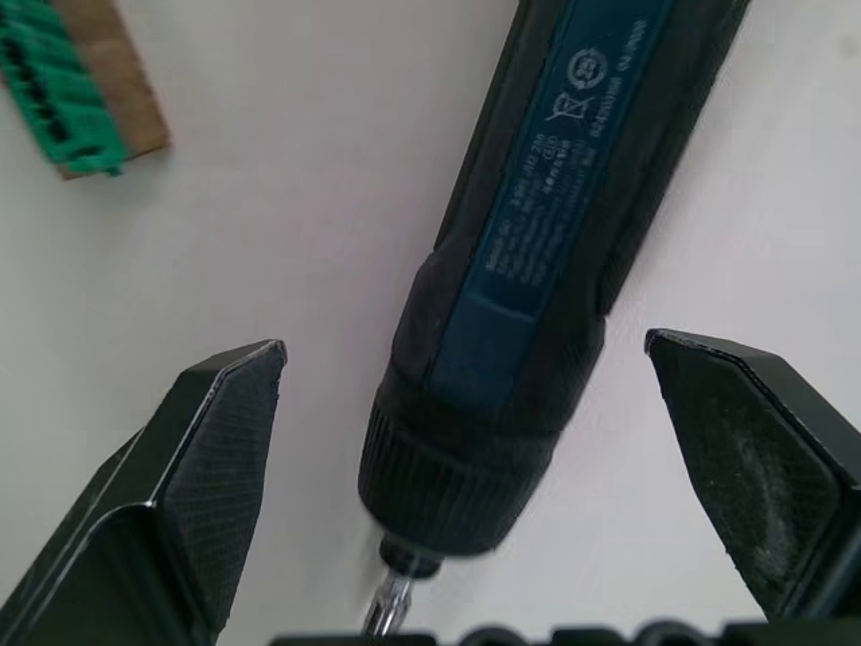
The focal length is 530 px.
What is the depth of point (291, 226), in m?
0.118
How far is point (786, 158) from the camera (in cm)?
10.7
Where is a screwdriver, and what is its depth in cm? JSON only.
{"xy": [602, 84], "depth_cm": 8.3}
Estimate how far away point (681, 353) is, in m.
0.090
